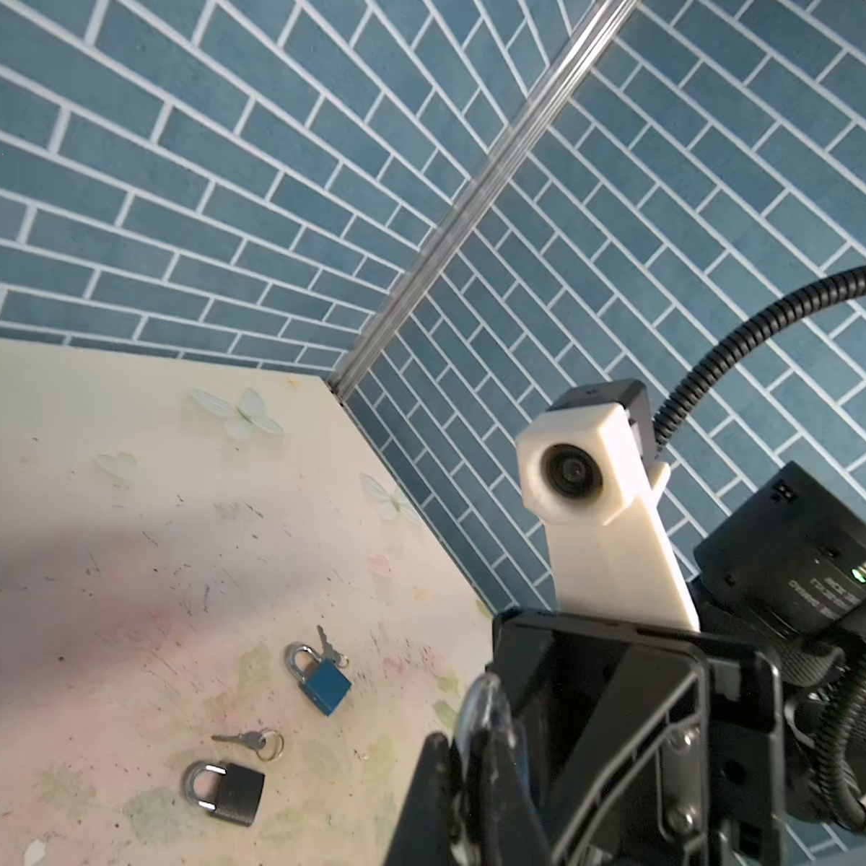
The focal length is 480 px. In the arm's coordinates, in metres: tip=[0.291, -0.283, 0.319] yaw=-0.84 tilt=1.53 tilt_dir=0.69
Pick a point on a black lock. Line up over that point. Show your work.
Black lock: pixel (233, 801)
Spot straight below the gripper: (458, 755)
Error right in the picture: about 0.055 m, ignoring height (the point only appears left of the landing spot because of the viewpoint)
Error up in the picture: about 0.135 m, ignoring height (the point only appears below the landing spot because of the viewpoint)
Picture right, in the arm's axes = (cos(yaw), sin(yaw)) = (cos(-0.84), sin(-0.84)) = (0.667, -0.745)
Picture up, in the arm's axes = (-sin(yaw), cos(yaw)) = (0.745, 0.667)
Move = error right * picture right + error up * picture up = 0.055 * (0.667, -0.745) + 0.135 * (0.745, 0.667) = (0.137, 0.049) m
Target = tip + move = (0.291, -0.283) + (0.137, 0.049) = (0.428, -0.234) m
Length of the move = sqrt(0.137^2 + 0.049^2) = 0.145 m
Lined up before the move (within 0.02 m)? 0.145 >= 0.02, so no
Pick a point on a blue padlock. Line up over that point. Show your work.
Blue padlock: pixel (325, 683)
Spot straight below the gripper: (458, 755)
Error right in the picture: about 0.097 m, ignoring height (the point only appears left of the landing spot because of the viewpoint)
Error up in the picture: about 0.245 m
Picture right, in the arm's axes = (cos(yaw), sin(yaw)) = (cos(-0.84), sin(-0.84)) = (0.667, -0.745)
Picture up, in the arm's axes = (-sin(yaw), cos(yaw)) = (0.745, 0.667)
Move = error right * picture right + error up * picture up = 0.097 * (0.667, -0.745) + 0.245 * (0.745, 0.667) = (0.247, 0.091) m
Target = tip + move = (0.291, -0.283) + (0.247, 0.091) = (0.538, -0.192) m
Length of the move = sqrt(0.247^2 + 0.091^2) = 0.263 m
Lined up before the move (within 0.02 m)? 0.263 >= 0.02, so no
